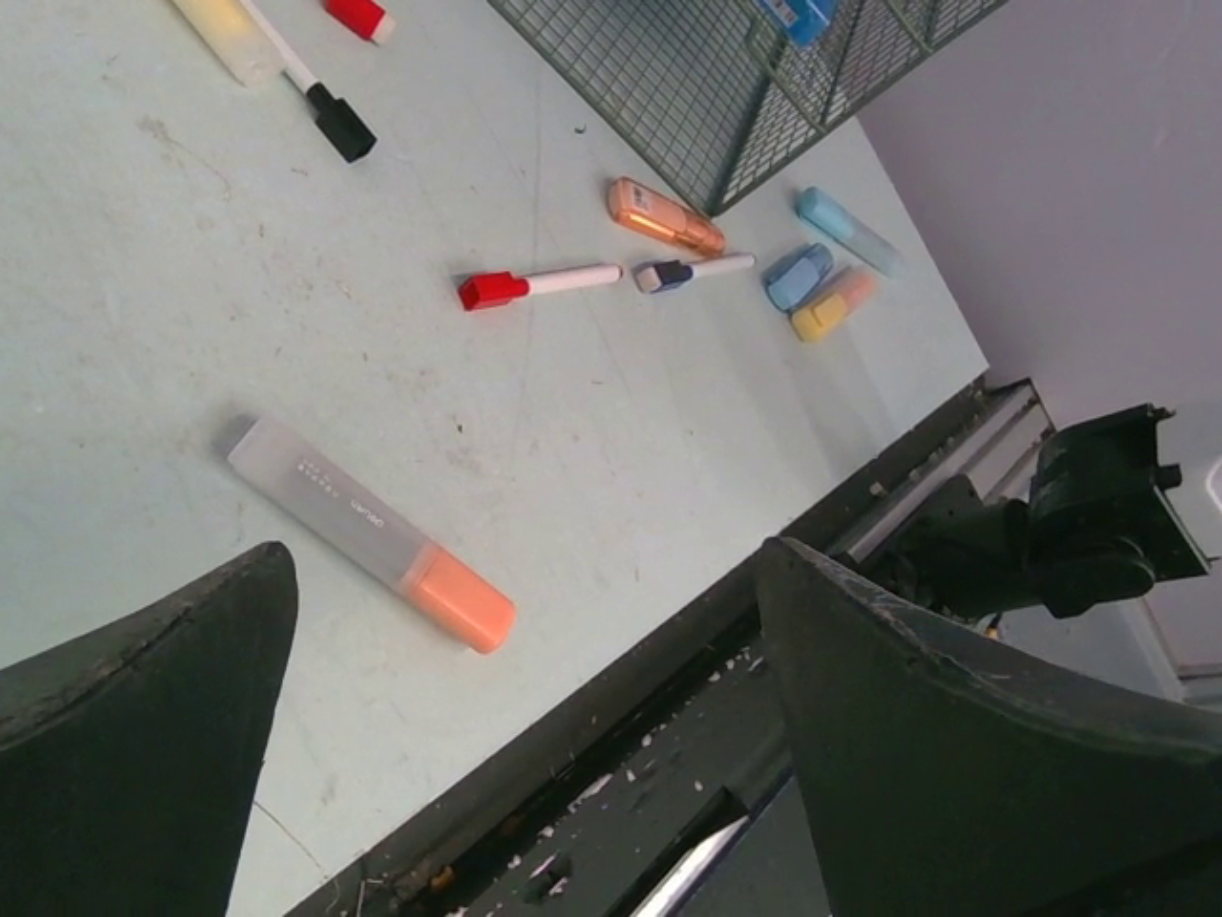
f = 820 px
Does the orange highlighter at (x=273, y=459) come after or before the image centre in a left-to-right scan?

before

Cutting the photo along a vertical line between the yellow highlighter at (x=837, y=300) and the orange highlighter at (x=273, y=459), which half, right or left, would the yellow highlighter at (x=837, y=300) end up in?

right

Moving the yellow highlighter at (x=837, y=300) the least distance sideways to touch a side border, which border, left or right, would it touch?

right

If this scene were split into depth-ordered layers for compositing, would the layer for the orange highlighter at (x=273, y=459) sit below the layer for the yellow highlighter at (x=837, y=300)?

no

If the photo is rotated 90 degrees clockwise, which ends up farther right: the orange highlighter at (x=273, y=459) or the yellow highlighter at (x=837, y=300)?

the yellow highlighter

